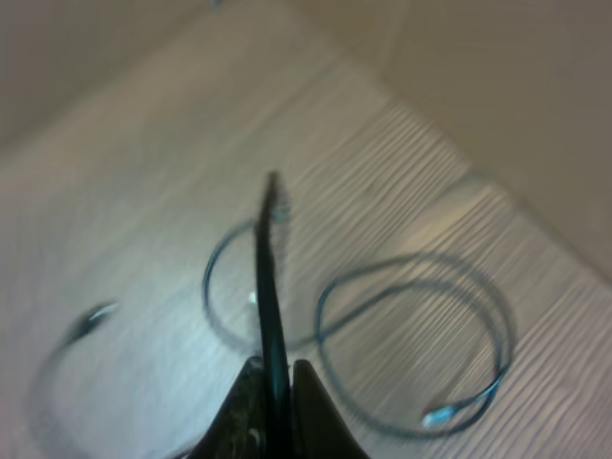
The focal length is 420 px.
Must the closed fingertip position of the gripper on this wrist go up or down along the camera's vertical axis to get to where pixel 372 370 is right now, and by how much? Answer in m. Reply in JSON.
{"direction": "down", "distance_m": 0.107}

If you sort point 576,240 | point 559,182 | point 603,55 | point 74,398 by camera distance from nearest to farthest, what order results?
1. point 603,55
2. point 74,398
3. point 559,182
4. point 576,240

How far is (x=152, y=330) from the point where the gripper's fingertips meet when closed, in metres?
0.351

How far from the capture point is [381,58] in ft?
1.625

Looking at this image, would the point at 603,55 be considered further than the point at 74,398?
No

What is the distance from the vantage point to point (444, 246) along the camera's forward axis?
0.459m

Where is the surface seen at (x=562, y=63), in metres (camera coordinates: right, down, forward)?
(0.211, -0.137, 0.346)

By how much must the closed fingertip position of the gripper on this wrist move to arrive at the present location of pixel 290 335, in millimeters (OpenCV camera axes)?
(-12, 73, 323)

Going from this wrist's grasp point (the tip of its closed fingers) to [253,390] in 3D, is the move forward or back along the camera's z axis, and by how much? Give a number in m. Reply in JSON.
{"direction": "back", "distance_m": 0.021}

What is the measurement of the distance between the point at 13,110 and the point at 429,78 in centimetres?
45.4

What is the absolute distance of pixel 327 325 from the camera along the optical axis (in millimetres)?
424

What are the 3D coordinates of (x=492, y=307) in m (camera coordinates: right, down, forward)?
(0.198, 0.083, 0.446)

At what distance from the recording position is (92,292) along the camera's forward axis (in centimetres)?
41.0

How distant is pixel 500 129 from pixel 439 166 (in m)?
0.075

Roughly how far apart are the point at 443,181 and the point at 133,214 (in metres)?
0.348

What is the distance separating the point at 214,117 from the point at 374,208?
0.211 meters

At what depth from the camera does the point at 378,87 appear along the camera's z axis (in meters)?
0.508

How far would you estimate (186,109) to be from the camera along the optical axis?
1.565ft

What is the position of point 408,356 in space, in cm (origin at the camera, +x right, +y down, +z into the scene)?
(10.4, 12.9, 42.4)

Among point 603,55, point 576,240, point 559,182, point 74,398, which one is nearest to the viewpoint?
point 603,55

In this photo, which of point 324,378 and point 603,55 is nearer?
point 603,55

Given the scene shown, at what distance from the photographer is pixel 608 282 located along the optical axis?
1.534ft

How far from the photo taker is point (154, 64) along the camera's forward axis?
0.489 m

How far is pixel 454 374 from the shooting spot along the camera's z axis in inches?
16.69

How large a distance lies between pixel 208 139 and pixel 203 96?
58 mm

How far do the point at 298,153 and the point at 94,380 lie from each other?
0.315 metres

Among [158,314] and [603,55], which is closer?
[603,55]
